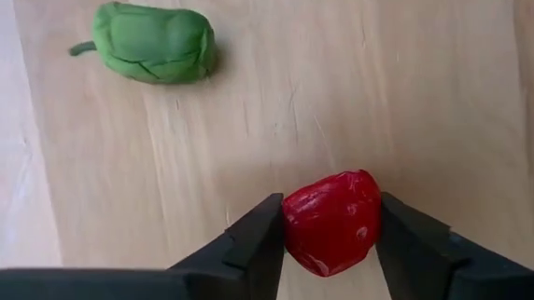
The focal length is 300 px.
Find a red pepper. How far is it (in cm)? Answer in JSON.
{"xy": [330, 209], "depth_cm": 9.4}
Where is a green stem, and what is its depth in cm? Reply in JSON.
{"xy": [86, 46], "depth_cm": 11.6}
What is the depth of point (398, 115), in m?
0.111
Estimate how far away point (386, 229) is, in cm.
9.1
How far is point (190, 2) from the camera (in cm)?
11.4
